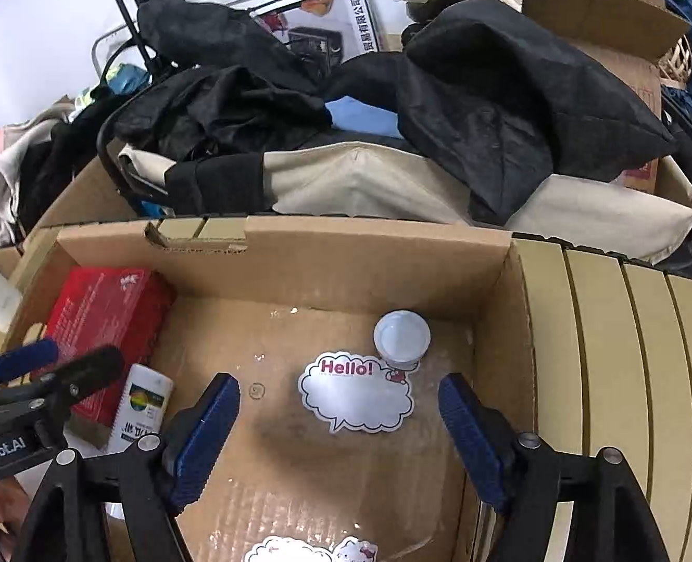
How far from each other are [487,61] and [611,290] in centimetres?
17.9

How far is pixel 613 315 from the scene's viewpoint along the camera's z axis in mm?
162

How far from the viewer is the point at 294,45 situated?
48.6 cm

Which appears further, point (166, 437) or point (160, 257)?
point (160, 257)

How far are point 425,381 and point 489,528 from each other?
8.4 cm

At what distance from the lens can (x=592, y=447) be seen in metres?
0.121

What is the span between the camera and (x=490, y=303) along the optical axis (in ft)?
0.471

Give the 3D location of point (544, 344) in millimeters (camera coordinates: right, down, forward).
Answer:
(119, 37, 162)

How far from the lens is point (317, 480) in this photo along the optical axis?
0.443ft

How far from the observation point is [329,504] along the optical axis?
0.127 meters

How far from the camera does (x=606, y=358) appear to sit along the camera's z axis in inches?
5.81

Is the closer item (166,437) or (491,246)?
(166,437)

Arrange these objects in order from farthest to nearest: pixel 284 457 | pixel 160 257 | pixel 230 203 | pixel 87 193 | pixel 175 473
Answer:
pixel 87 193, pixel 230 203, pixel 160 257, pixel 284 457, pixel 175 473

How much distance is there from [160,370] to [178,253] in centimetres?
7.9

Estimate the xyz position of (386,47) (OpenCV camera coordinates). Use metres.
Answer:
(0.082, -0.456, 0.500)

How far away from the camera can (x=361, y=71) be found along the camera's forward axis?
1.295ft

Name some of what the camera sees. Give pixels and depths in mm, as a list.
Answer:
- shallow cardboard box (344, 250): 141 mm
- white lid (401, 341): 162 mm
- white bottle (141, 407): 138 mm
- red box (100, 314): 166 mm

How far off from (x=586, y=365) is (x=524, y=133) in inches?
6.38
